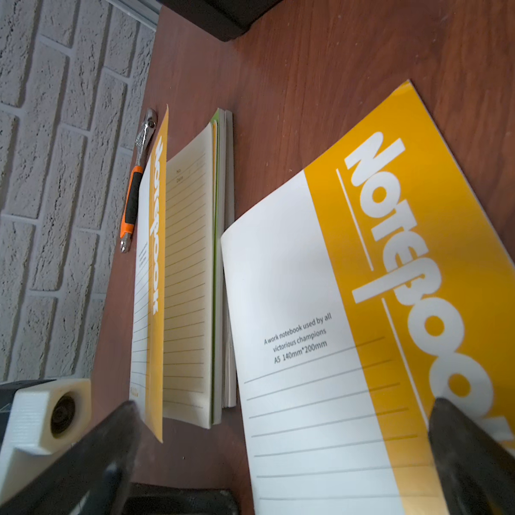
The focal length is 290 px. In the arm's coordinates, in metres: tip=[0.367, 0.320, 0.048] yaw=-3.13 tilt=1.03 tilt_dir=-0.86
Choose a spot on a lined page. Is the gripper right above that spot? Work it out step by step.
Lined page: pixel (190, 190)
Going straight down, the gripper lands at: (356, 399)
Error right in the picture: about -0.133 m
Error up in the picture: about 0.128 m
Picture right, in the arm's axes = (cos(yaw), sin(yaw)) = (cos(-3.13), sin(-3.13)) = (-1.000, -0.012)
Picture up, in the arm's axes = (-sin(yaw), cos(yaw)) = (0.012, -1.000)
Move = error right * picture right + error up * picture up = -0.133 * (-1.000, -0.012) + 0.128 * (0.012, -1.000) = (0.135, -0.126) m
New position = tip + move = (0.367, 0.320) + (0.135, -0.126) = (0.502, 0.194) m
Distance to move = sqrt(0.135^2 + (-0.126)^2) = 0.185 m
Lined up (within 0.02 m)? 0.185 >= 0.02, so no
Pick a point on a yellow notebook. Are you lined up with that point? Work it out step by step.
Yellow notebook: pixel (385, 313)
Going straight down, the gripper lands at: (356, 399)
Error right in the picture: about 0.015 m
Error up in the picture: about 0.033 m
Picture right, in the arm's axes = (cos(yaw), sin(yaw)) = (cos(-3.13), sin(-3.13)) = (-1.000, -0.012)
Picture up, in the arm's axes = (-sin(yaw), cos(yaw)) = (0.012, -1.000)
Move = error right * picture right + error up * picture up = 0.015 * (-1.000, -0.012) + 0.033 * (0.012, -1.000) = (-0.015, -0.033) m
New position = tip + move = (0.367, 0.320) + (-0.015, -0.033) = (0.352, 0.287) m
Distance to move = sqrt((-0.015)^2 + (-0.033)^2) = 0.036 m
Lined up (within 0.02 m)? 0.036 >= 0.02, so no
